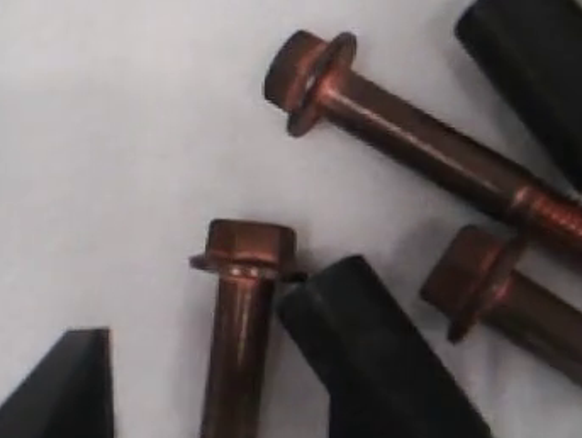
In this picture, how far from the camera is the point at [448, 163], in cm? The range from the camera to the point at [448, 163] is 13.4 centimeters.
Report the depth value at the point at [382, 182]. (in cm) From the viewpoint of this photo, the point at [382, 182] is 14.5 centimeters away.
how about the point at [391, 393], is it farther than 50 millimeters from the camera Yep
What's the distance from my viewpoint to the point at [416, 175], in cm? Measured from the camera, the point at [416, 175] is 14.4 centimeters away.
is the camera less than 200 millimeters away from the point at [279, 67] Yep
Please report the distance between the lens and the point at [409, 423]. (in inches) From where the picture was taken, the point at [409, 423] is about 3.6 inches away.
